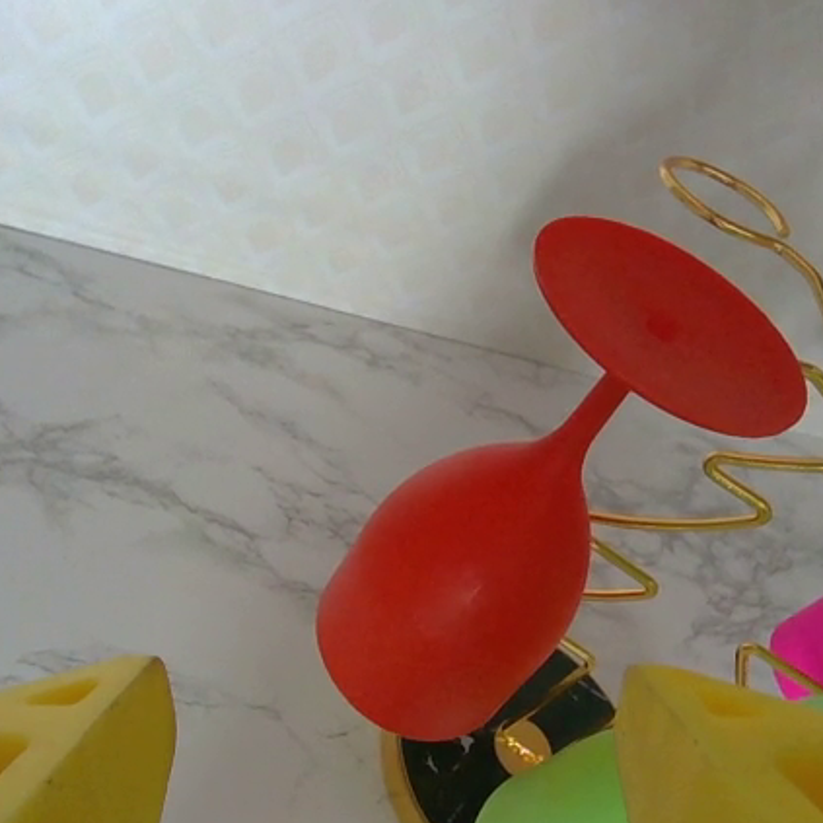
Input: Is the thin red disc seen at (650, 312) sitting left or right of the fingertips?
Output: right
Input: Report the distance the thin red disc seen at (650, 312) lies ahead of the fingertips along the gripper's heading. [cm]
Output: That'd be 11.6 centimeters.
